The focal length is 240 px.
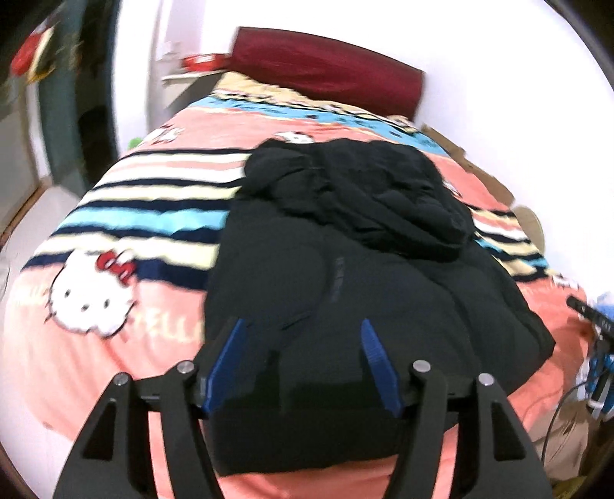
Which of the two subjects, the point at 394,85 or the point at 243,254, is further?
the point at 394,85

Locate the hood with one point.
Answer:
(384, 192)

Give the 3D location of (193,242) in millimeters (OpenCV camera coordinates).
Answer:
(-151, -21, 298)

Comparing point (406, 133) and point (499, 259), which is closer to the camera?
point (499, 259)

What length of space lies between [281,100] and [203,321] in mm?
1418

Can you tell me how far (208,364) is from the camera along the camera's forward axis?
0.073m

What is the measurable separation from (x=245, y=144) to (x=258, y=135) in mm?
110

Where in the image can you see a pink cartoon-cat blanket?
(96,369)

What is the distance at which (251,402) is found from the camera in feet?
0.470

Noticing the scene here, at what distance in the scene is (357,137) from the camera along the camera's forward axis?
927 millimetres

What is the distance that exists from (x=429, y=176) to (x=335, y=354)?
288mm

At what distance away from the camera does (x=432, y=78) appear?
1221 millimetres

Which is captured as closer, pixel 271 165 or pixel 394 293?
pixel 394 293

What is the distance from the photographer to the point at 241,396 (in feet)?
0.480

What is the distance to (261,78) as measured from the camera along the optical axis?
48.90 inches

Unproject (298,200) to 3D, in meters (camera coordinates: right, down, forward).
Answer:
(-0.008, -0.086, 0.342)

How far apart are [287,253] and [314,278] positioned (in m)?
0.047

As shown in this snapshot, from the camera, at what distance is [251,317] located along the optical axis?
20.6cm

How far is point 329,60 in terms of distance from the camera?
1192 millimetres
